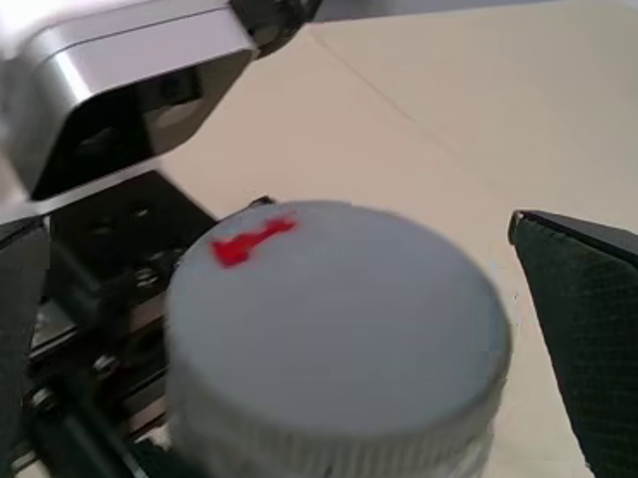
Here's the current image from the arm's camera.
Tell me how far it is between the point at (631, 364) and the grey lid at (337, 324). I need it in cm. Number only. 3.3
Checking: how far is the grey lid at (337, 324) from my camera right now, in cm? Number only. 9.0
What's the range from the camera to the point at (395, 120), in cm? Number only. 55.2
